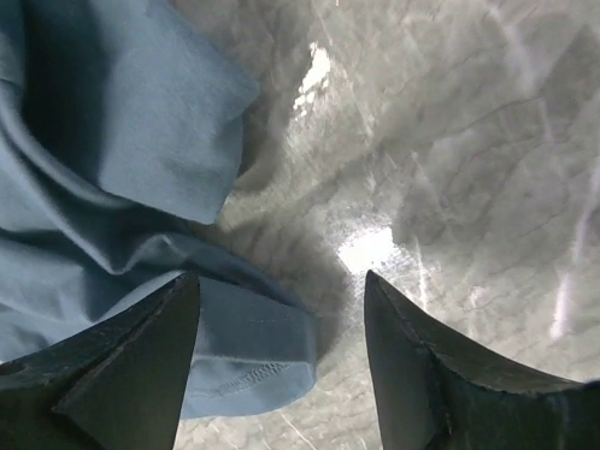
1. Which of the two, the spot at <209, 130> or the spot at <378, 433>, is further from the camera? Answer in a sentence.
Measured from the camera, the farther of the spot at <209, 130> and the spot at <378, 433> is the spot at <378, 433>.
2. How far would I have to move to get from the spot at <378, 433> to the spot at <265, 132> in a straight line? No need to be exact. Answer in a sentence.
The distance separating the spot at <378, 433> and the spot at <265, 132> is roughly 5 inches.
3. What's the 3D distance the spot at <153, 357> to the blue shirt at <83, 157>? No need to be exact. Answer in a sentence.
As the crow flies, the spot at <153, 357> to the blue shirt at <83, 157> is 3 inches.
